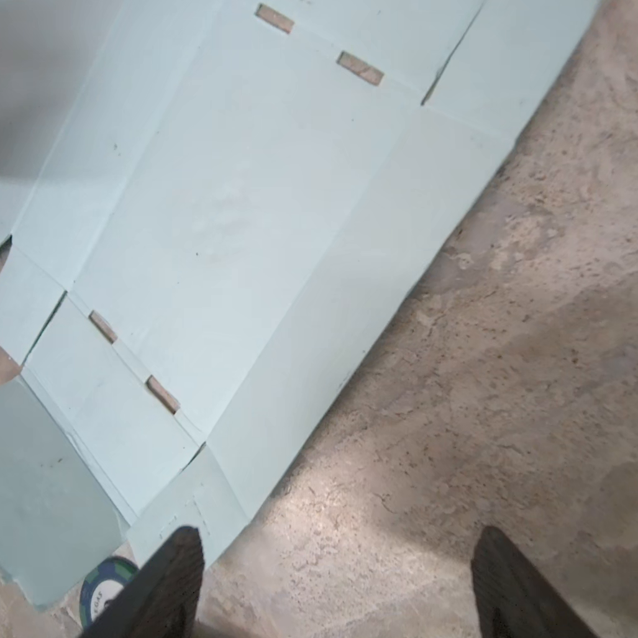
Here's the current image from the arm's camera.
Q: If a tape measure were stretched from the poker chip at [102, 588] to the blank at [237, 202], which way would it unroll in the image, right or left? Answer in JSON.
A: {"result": "right"}
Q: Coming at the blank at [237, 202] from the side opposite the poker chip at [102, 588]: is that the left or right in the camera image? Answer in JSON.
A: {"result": "right"}
